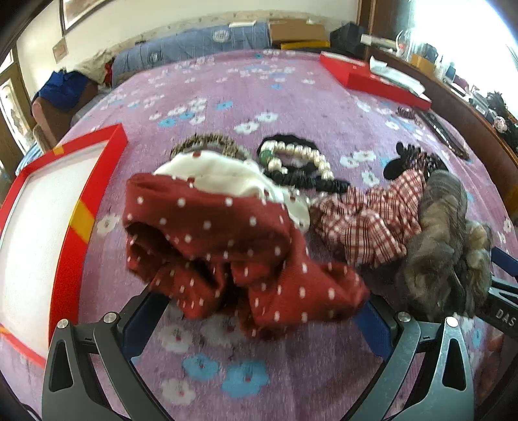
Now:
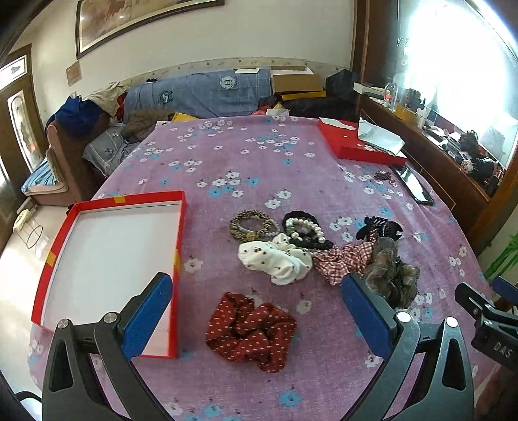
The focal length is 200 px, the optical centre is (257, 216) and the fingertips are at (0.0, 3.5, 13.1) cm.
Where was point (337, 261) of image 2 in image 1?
[359, 214]
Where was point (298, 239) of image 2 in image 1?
[281, 171]
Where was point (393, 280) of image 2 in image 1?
[456, 268]
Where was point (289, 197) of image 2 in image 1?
[275, 120]
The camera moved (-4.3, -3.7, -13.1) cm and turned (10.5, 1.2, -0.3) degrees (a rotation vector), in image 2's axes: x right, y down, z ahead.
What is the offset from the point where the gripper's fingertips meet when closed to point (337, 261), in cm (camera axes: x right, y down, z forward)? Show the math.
In image 1: (359, 214)
Lens distortion: small
With the camera's turn undone = (359, 214) rotated by (-10.5, -1.2, 0.3) degrees = (355, 251)
Parallax in x = 355 − 337 = 18 px
Pixels from centre = 355 − 257 = 98 px
Depth = (focal length × move right − pixels from centre × move ahead) / parallax = (200 × (-4.3) − 98 × (-13.1)) / 18 = (-860 − (-1283.8)) / 18 = 423.8 / 18 = 23.5 cm
Right of the camera ≈ 10.1 cm
Down from the camera ≈ 5.7 cm
From the fingertips = (right, down, depth) − fingertips = (10.1, 5.7, 23.5) − (0.0, 3.5, 13.1) = (10.1, 2.2, 10.4) cm
Is that point where the fingertips would close? no
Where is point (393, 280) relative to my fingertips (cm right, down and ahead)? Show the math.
In image 1: (456, 268)
Lens distortion: too large to triangulate
Depth by eye ≈ 19.2 cm
Right of the camera ≈ 16.4 cm
Down from the camera ≈ 7.8 cm
From the fingertips = (right, down, depth) − fingertips = (16.4, 7.8, 19.2) − (0.0, 3.5, 13.1) = (16.4, 4.3, 6.1) cm
Is that point where the fingertips would close? no
